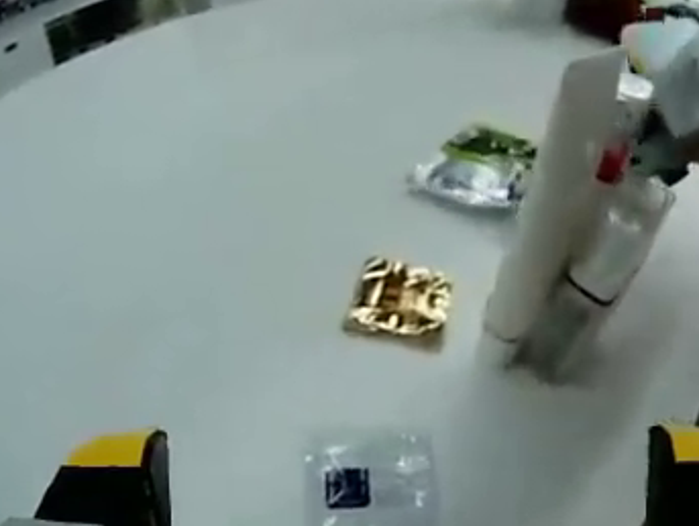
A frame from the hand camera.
I need to know: is pixel (359,194) nearer the camera than pixel (583,184) is? Return a boolean. -> false
please estimate depth for pixel (465,484)
(in centimetres) A rough figure will do. -> about 20 centimetres
Tell me the distance between the camera and pixel (261,331). (in centimetres) A rough figure will do. -> about 27 centimetres
